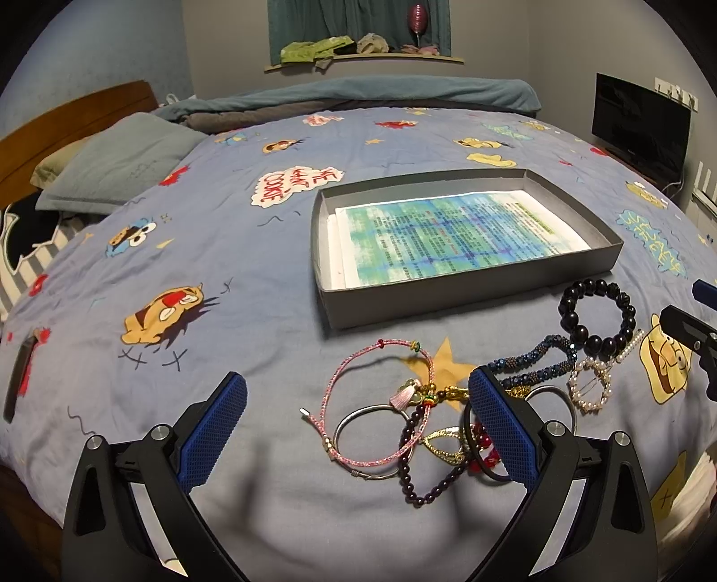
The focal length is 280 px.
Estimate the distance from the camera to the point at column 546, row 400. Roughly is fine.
143 mm, roughly.
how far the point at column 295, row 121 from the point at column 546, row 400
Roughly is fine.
Best guess: 1045 mm.
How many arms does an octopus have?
An octopus has eight arms.
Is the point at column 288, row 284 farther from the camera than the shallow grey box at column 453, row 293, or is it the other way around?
The point at column 288, row 284, by depth.
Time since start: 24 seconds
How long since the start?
It has been 24 seconds since the start.
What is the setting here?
This is a bedroom, with things laid out on a bed that has a blue cartoon-patterned cover.
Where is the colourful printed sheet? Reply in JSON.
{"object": "colourful printed sheet", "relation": "in", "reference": "shallow grey box"}
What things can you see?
I can see a shallow grey box with a printed sheet, several bracelets and bangles, pillows, blankets and a black screen.
